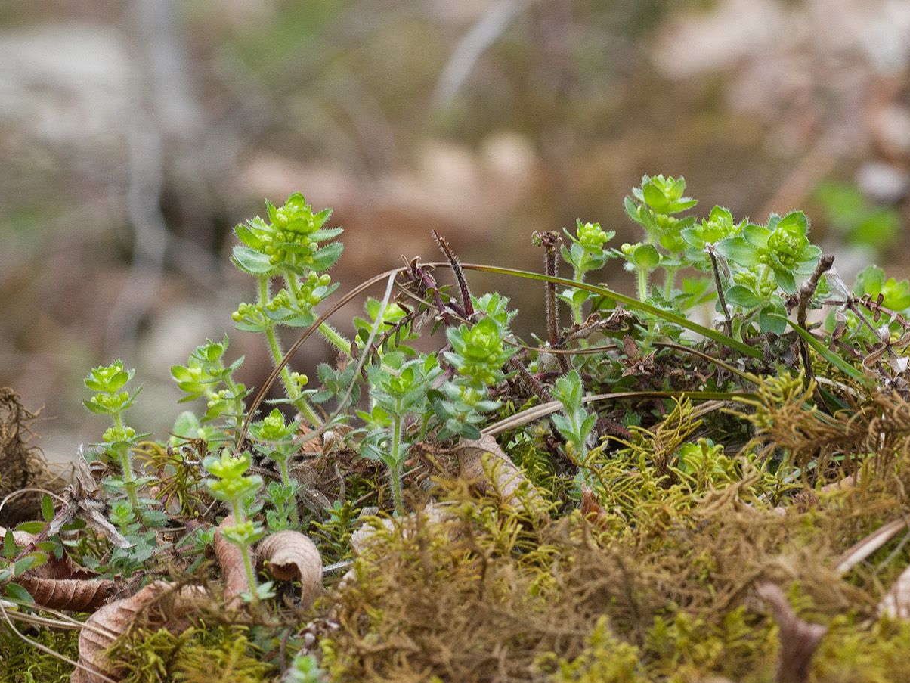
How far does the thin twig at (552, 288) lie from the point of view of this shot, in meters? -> 0.253
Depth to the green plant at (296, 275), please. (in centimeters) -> 24.3
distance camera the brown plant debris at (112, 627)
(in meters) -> 0.231
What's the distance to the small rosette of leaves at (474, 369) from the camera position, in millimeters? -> 230
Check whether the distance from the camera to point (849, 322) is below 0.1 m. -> no
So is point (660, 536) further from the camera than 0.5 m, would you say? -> no
